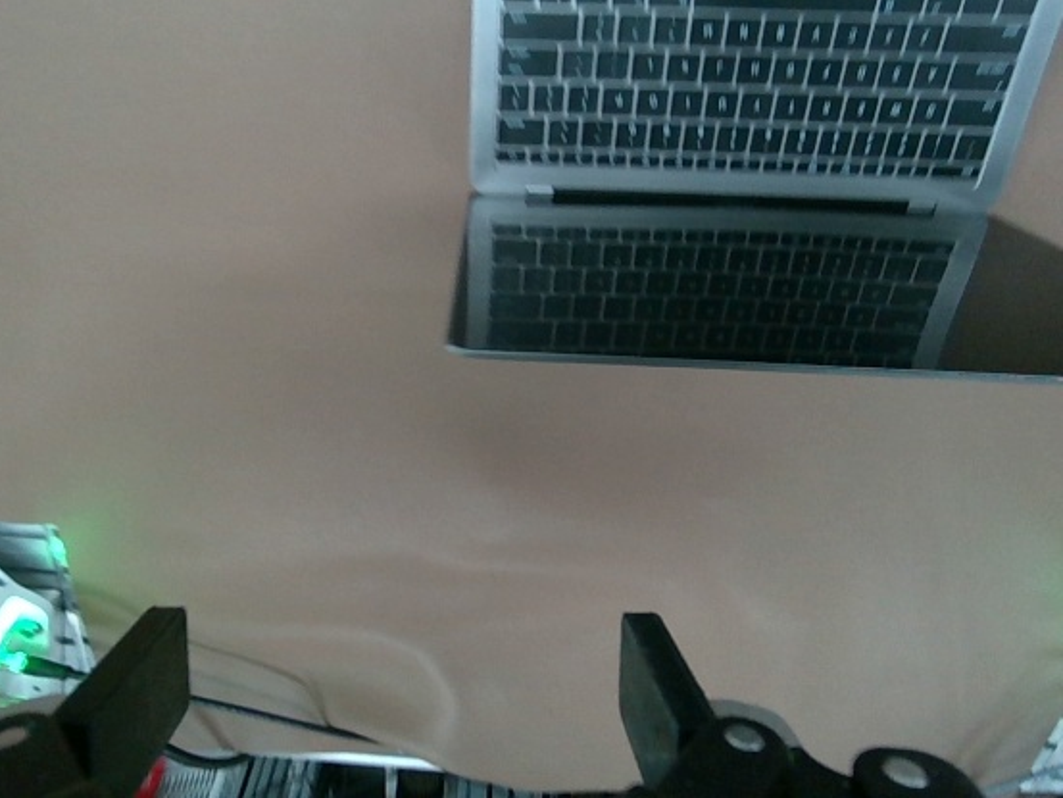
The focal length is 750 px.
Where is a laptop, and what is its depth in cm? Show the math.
Position in the image: (752, 91)
Edges: (472, 112), (1026, 123)
Size in pixels = sqrt((1026 - 472)^2 + (123 - 112)^2) = 554 px
Actual size: about 30.2 cm
Distance = focal length * actual size / size in pixels = 750 * 30.2 / 554 = 40.9 cm
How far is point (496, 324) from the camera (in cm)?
27.3
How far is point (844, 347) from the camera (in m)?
0.265
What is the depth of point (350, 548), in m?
0.562
